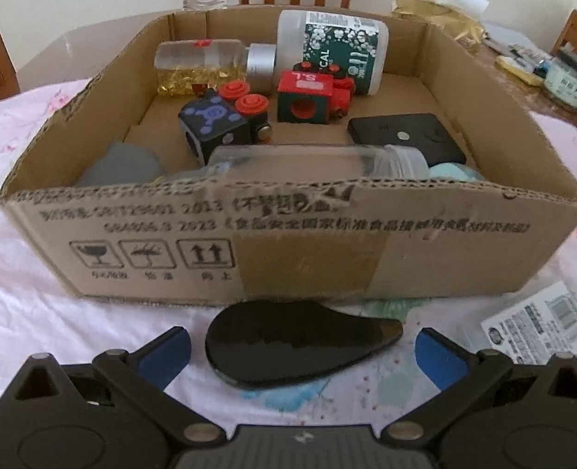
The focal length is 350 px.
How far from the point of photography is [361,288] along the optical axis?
0.485ft

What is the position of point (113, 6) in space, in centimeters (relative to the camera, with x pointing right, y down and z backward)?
(-66.5, -86.2, -96.8)

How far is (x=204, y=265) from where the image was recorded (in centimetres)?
13.3

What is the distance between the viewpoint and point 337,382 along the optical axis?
0.14 metres

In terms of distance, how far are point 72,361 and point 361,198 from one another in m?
0.15

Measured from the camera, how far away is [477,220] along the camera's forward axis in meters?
0.11

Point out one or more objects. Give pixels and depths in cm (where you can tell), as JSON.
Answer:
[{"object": "dark cube toy", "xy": [220, 123], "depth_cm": 17.9}, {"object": "cardboard box", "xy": [298, 239], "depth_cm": 12.1}, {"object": "red toy block", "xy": [308, 95], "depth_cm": 21.5}, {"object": "clear labelled plastic case", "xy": [540, 327]}]

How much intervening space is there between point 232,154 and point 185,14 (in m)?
0.22

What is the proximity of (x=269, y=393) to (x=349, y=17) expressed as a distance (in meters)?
0.26

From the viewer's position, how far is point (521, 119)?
15.6 cm

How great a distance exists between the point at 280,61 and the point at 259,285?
181mm

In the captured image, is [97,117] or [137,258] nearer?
[137,258]

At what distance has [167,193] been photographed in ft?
0.33

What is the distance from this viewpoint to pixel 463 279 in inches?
5.70

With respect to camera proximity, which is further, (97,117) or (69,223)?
(97,117)

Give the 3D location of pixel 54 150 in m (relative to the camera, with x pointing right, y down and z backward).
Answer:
(-0.114, -0.042, -0.137)

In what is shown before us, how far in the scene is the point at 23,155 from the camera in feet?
0.38

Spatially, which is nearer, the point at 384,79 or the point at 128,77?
the point at 128,77
